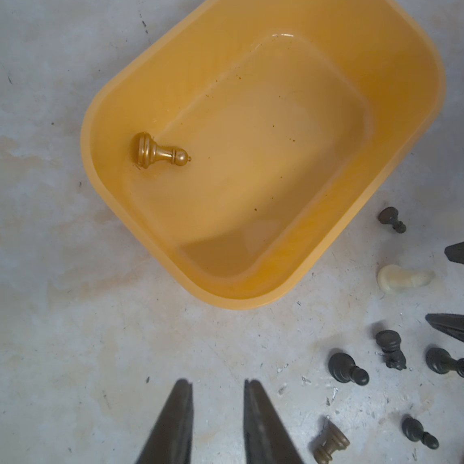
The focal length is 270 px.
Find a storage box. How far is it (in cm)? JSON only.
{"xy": [401, 87], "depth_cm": 21.9}
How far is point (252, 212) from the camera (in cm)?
22.8
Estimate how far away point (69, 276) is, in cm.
20.9
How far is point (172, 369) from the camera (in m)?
0.205
